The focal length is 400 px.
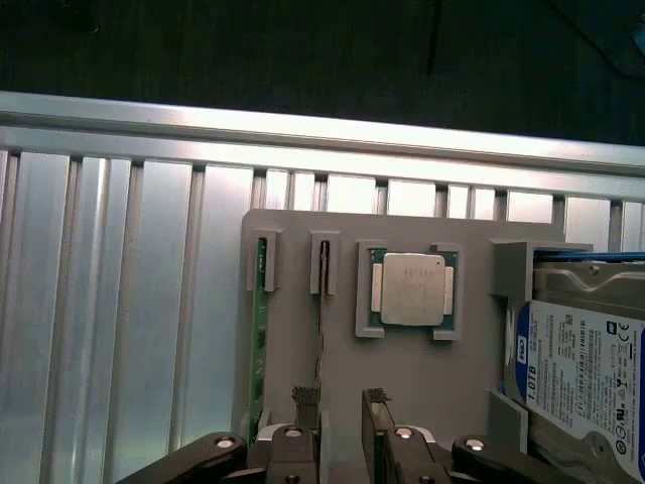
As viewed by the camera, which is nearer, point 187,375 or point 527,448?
point 527,448

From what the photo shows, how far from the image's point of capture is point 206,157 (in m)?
0.256

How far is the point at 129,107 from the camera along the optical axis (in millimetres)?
256

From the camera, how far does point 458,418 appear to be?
0.249m

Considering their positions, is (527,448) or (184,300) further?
(184,300)

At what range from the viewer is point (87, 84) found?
107.4 cm

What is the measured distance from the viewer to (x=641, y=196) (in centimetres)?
26.5

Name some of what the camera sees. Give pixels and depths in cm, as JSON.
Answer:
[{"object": "ram", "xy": [259, 353], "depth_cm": 23.2}, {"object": "grey holder", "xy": [343, 344], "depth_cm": 24.7}]

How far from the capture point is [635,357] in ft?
0.489

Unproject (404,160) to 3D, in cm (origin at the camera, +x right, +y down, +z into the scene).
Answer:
(5.5, -5.7, 26.2)

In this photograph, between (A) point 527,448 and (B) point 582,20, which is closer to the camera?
(A) point 527,448

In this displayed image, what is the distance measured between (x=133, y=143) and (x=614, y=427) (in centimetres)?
29.3

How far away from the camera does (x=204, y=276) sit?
25.3cm

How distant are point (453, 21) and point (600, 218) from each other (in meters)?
1.093

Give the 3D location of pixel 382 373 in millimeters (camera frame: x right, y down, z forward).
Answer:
(38, 79, 247)

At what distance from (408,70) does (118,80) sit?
0.807 metres

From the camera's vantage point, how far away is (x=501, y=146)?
263 millimetres

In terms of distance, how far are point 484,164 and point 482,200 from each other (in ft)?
0.079
